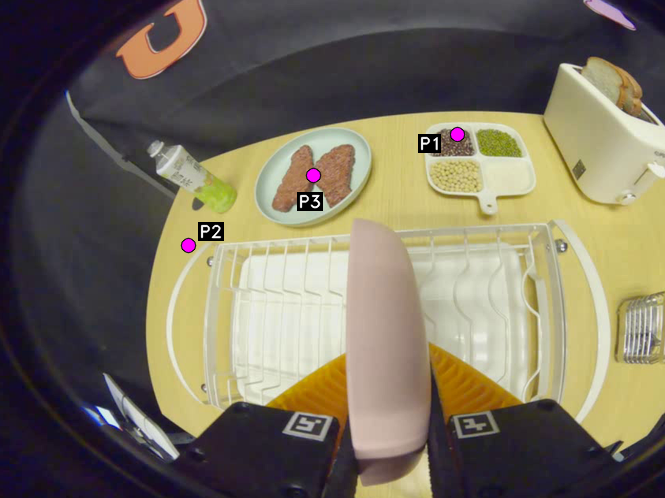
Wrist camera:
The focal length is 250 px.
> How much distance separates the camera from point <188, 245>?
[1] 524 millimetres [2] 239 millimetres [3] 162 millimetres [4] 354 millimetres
1
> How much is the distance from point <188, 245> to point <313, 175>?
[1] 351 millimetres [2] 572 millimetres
1
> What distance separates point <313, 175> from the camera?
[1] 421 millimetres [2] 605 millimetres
1
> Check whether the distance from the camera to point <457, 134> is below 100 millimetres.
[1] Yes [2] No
2
